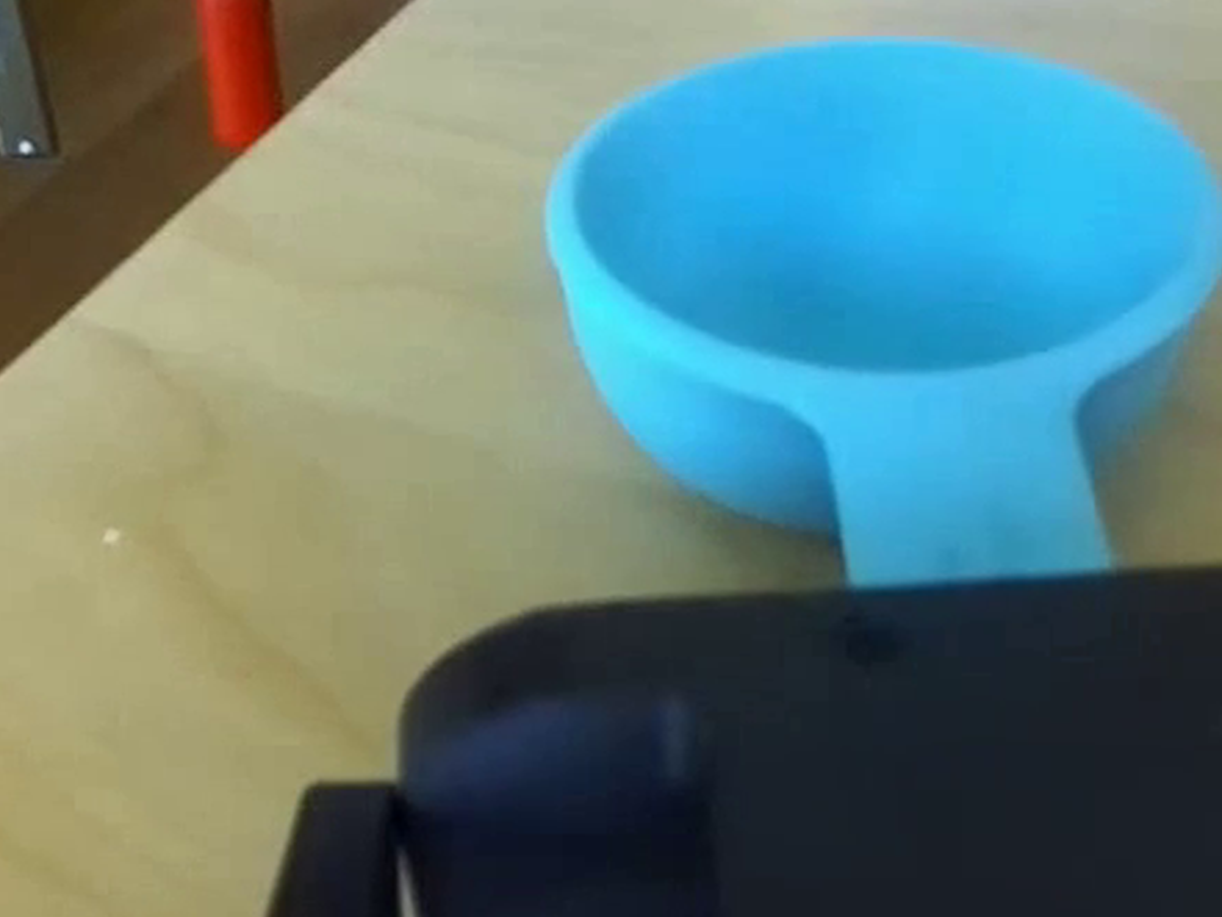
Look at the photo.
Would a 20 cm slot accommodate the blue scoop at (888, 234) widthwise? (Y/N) Y.
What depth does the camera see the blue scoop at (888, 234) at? Around 236 mm.
